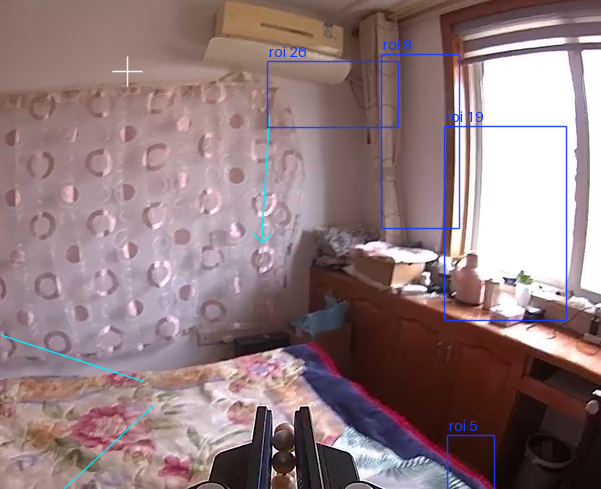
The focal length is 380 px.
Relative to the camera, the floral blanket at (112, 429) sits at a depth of ninety-six centimetres.
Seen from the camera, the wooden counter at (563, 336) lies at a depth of one hundred twenty-five centimetres.
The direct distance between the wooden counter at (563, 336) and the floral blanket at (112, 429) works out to one hundred seventy-one centimetres.
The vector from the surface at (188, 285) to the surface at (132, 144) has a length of eighty-six centimetres.
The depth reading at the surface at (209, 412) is one hundred twelve centimetres.
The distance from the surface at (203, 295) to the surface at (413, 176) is one hundred forty-four centimetres.
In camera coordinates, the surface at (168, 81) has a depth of one hundred ninety-one centimetres.
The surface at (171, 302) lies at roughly two hundred five centimetres from the camera.
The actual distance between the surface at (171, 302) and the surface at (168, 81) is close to one hundred twenty-seven centimetres.
